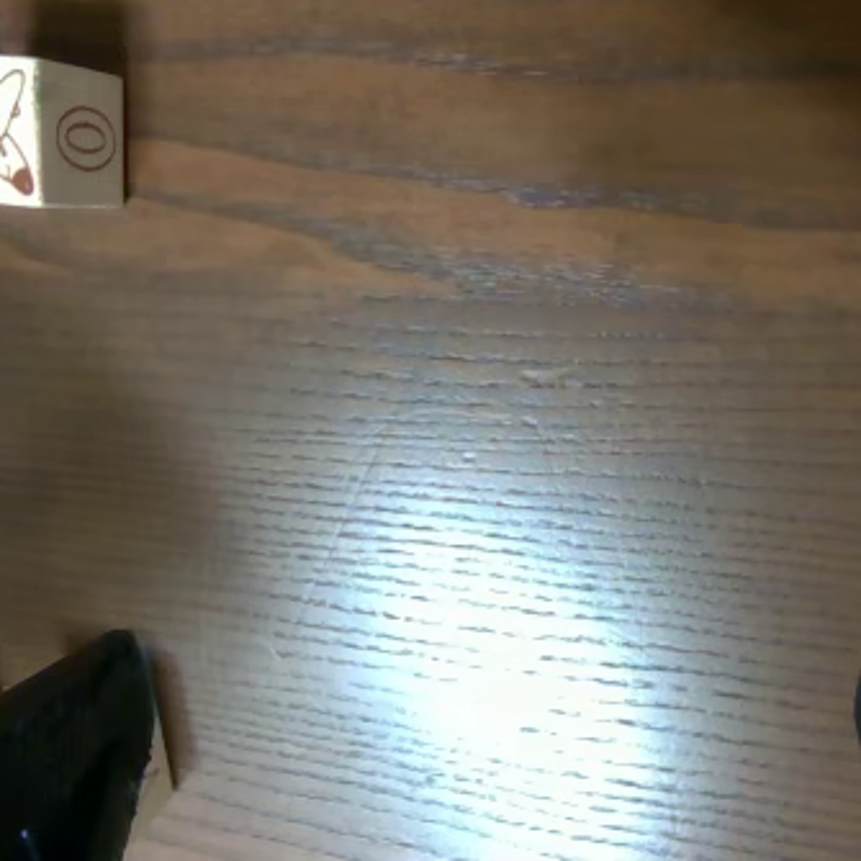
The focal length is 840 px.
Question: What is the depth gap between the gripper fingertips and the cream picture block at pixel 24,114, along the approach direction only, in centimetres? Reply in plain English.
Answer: Looking down the gripper's axis, the fingertips are behind the cream picture block at pixel 24,114 by 10.6 cm.

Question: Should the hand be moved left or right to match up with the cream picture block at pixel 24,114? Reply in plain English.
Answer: Relative to my fingers, the cream picture block at pixel 24,114 is on my left.

